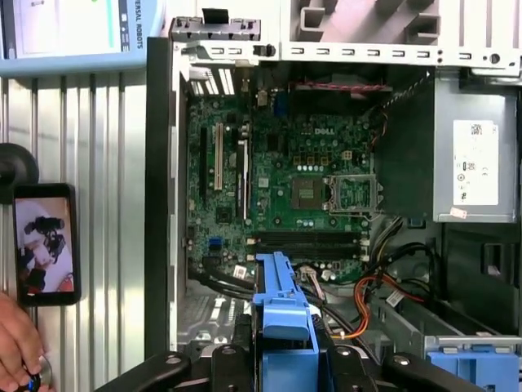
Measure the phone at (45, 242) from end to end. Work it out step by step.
Physical size ≈ 16.5 cm
Edges: (43, 184), (49, 305)
Size in pixels = √((49 − 43)² + (305 − 184)²) = 121 px
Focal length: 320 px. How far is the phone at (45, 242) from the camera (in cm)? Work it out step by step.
Distance = focal length × physical size ÷ size in pixels = 320 × 16.5 ÷ 121 = 43.6 cm
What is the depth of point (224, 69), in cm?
33.2
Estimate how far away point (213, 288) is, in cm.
37.2
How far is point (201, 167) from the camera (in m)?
0.426
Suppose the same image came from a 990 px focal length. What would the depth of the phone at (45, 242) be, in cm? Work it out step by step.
Distance = focal length × physical size ÷ size in pixels = 990 × 16.5 ÷ 121 = 135.0 cm
